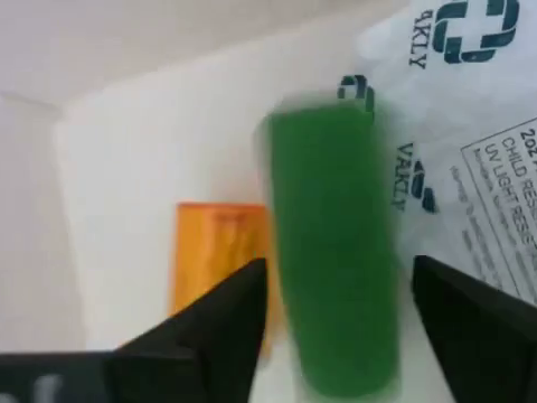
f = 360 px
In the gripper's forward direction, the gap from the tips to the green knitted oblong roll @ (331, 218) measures 1 cm.
